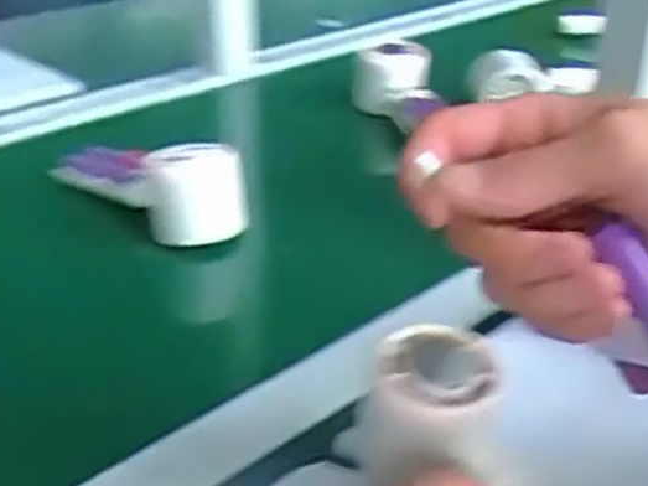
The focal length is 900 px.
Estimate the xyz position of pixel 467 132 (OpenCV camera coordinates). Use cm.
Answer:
(4.6, -3.5, 28.6)

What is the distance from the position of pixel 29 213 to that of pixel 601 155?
0.48 meters

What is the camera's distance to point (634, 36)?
3.531 feet

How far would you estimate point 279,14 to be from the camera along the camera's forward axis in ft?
5.33

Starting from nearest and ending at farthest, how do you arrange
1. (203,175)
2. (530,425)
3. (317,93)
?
(530,425) < (203,175) < (317,93)

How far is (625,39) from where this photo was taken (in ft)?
3.52

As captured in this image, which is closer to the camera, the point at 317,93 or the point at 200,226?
the point at 200,226

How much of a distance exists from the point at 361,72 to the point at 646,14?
1.380ft

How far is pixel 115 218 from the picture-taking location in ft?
2.02

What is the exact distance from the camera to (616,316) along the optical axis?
27.1 centimetres

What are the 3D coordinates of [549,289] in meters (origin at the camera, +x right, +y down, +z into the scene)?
(0.068, 0.014, 0.270)

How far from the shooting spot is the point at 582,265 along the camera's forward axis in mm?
264

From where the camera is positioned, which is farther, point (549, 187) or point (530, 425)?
point (530, 425)

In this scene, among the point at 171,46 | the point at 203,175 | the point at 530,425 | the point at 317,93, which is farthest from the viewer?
the point at 171,46

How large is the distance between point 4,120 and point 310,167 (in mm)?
275

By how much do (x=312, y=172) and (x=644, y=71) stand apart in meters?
0.54

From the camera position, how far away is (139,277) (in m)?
0.60

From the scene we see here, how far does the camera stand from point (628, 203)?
0.858ft

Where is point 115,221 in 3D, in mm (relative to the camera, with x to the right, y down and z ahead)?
(-140, -15, 613)

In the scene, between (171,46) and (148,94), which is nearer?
(148,94)

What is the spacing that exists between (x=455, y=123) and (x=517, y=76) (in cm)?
52.4

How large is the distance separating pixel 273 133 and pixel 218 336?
0.27m

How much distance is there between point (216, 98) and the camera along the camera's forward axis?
0.87 m
